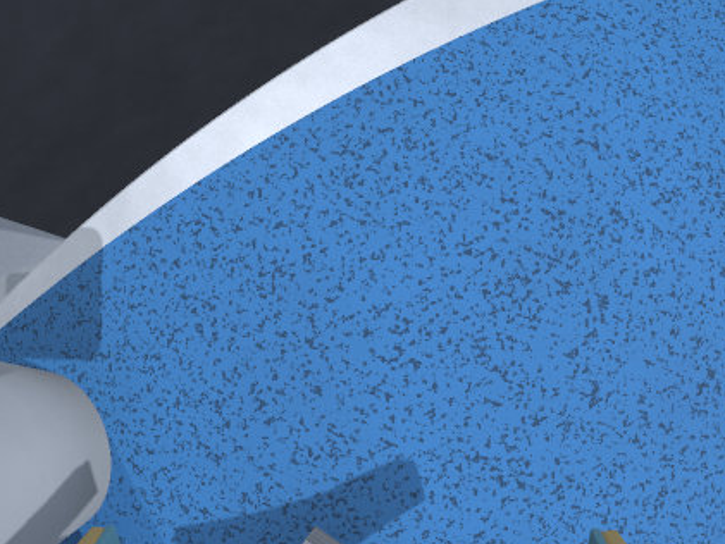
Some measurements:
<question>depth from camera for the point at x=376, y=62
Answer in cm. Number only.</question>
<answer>19.0</answer>
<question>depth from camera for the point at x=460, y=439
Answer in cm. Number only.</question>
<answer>16.8</answer>
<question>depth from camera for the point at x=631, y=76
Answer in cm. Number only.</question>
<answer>17.8</answer>
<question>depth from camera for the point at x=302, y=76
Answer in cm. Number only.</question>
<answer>19.3</answer>
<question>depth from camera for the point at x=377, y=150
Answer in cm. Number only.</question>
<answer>18.5</answer>
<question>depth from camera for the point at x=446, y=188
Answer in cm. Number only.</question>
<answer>18.0</answer>
